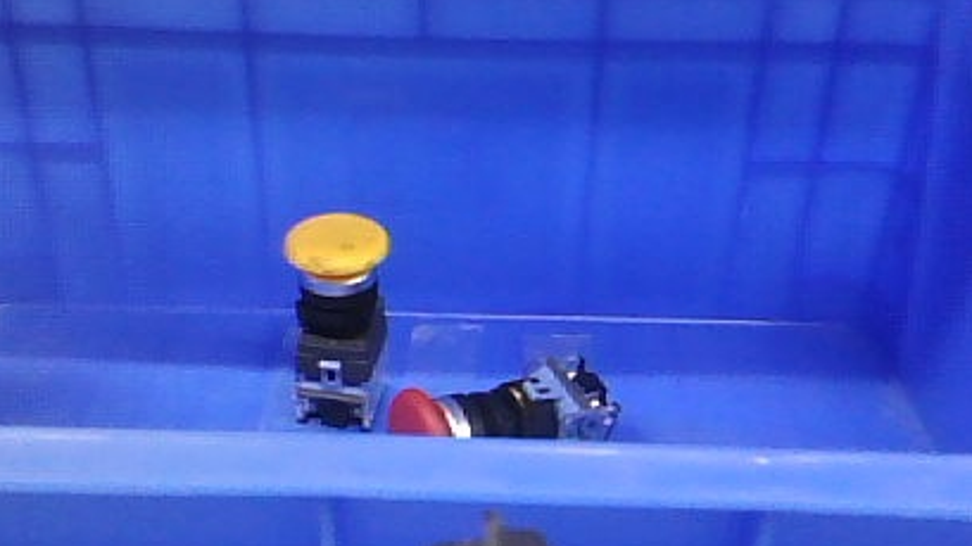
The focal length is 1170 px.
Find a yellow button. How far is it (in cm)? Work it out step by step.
Location: (336, 248)
Edge pixels: (286, 246), (388, 246)
Span in the image = 388 - 286 = 102 px
True span ~ 3.7 cm
Depth = focal length * true span / span in the image = 1170 * 3.7 / 102 = 42.4 cm
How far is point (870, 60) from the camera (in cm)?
46.5
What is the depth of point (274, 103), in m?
0.47
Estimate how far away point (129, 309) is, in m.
0.52
